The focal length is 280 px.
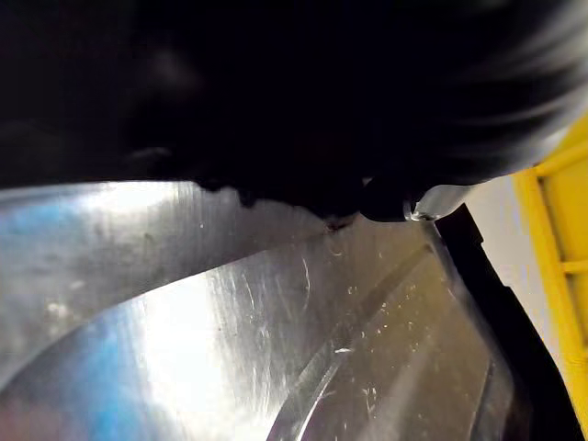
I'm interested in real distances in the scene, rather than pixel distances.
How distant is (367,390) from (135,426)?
0.243 feet

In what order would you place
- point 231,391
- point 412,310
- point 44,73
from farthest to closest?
1. point 412,310
2. point 231,391
3. point 44,73

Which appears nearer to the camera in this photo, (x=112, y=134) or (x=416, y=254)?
(x=112, y=134)

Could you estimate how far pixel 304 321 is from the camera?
0.093 meters

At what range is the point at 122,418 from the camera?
0.215ft

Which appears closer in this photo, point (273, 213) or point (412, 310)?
point (273, 213)

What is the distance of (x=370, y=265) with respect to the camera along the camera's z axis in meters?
0.126

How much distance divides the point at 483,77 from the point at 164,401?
0.109 metres

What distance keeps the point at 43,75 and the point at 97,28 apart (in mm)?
15

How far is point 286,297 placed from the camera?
3.59 inches

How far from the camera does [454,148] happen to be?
3.23 inches

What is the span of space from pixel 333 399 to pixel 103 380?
67mm

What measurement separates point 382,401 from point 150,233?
0.102m

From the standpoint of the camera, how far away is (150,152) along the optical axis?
0.072m

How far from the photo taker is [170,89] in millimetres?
82

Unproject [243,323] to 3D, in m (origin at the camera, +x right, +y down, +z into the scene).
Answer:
(-0.017, 0.027, 0.079)

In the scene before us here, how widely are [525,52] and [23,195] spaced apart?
0.337 ft

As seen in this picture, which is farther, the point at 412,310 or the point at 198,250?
the point at 412,310

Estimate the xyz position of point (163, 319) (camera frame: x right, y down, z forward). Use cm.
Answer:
(-3.3, 2.1, 6.6)

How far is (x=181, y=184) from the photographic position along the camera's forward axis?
0.247ft

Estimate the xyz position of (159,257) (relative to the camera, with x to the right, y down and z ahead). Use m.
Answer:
(-0.035, 0.007, 0.068)

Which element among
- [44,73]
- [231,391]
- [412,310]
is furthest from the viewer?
[412,310]

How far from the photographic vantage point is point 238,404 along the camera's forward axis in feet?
0.262
